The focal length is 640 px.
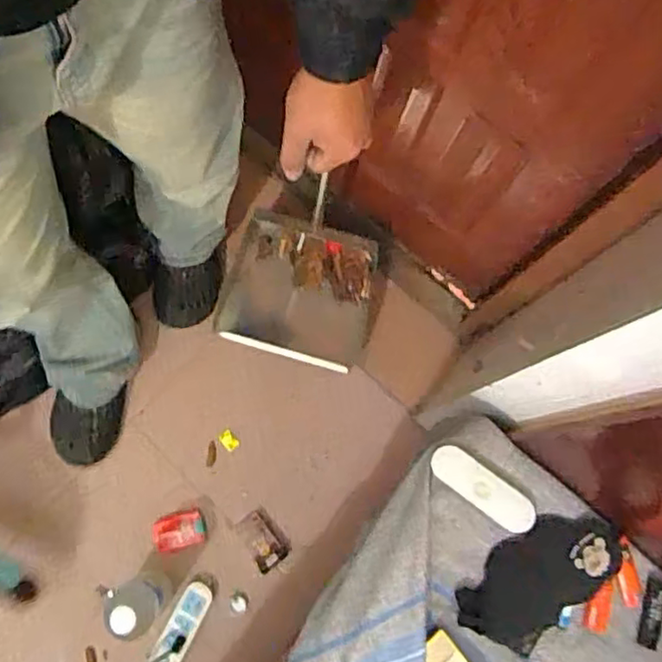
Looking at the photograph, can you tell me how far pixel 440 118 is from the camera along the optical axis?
90.5cm

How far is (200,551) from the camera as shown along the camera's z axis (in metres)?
1.132

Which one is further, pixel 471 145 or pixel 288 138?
pixel 471 145

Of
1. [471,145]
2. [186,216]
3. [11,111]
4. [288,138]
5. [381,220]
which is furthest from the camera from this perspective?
[381,220]

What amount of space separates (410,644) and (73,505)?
69.6 centimetres

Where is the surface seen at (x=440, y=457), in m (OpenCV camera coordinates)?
(0.131, 0.151, 0.797)

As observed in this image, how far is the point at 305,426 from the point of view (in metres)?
1.201

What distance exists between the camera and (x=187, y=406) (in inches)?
46.94

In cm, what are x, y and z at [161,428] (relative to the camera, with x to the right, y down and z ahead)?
(-31.8, 17.9, 118.5)

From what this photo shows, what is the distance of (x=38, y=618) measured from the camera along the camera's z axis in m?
1.085

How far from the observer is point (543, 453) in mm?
814

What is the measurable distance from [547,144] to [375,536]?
0.535m

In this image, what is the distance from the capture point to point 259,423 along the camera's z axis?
119.8 cm

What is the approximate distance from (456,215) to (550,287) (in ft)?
0.681

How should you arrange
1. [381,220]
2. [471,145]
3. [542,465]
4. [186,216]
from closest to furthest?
[542,465]
[471,145]
[186,216]
[381,220]

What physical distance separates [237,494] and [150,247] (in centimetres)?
47.3

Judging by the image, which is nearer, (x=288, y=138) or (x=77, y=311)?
(x=288, y=138)

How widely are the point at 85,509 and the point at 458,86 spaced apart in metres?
0.941

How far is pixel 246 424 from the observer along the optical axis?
1.196 m

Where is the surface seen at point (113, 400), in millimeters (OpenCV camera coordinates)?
(-398, 124, 1151)

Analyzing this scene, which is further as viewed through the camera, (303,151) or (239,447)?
(239,447)

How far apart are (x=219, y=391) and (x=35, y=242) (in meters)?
0.551

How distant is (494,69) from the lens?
2.533ft
